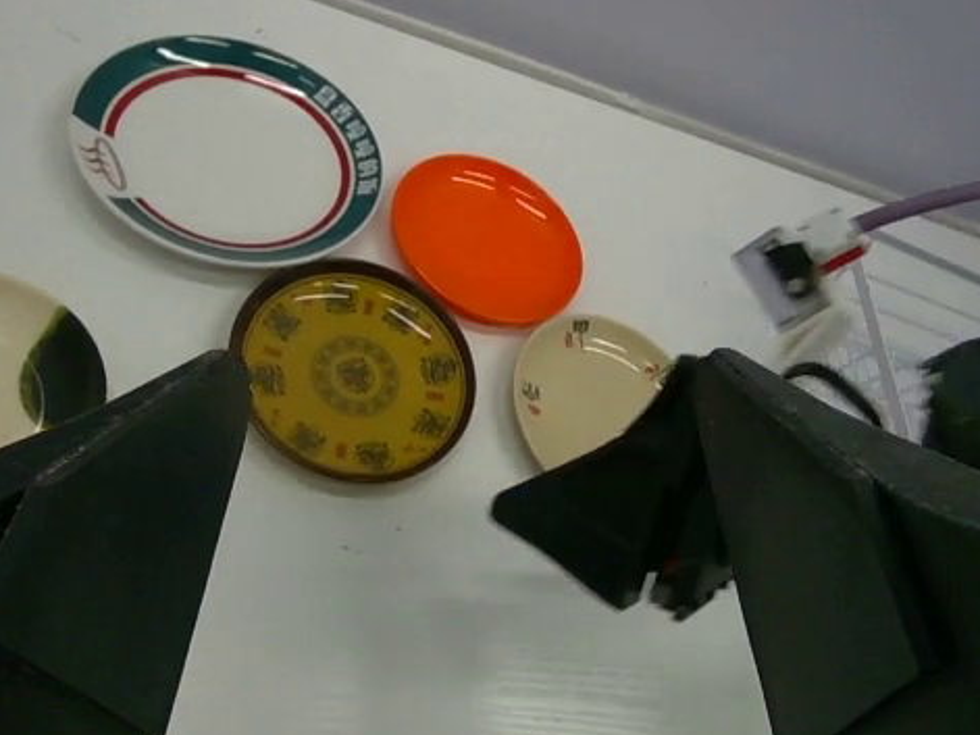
> Checking: how far is the cream plate at <587, 369> from the green-and-red-rimmed plate at <221, 148>? Answer in centimetres. Tell me briefly.
Between the cream plate at <587, 369> and the green-and-red-rimmed plate at <221, 148>, the distance is 29.2 centimetres.
> Does the green-and-red-rimmed plate at <221, 148> measure less than 40 centimetres from side to side? Answer yes or no.
yes
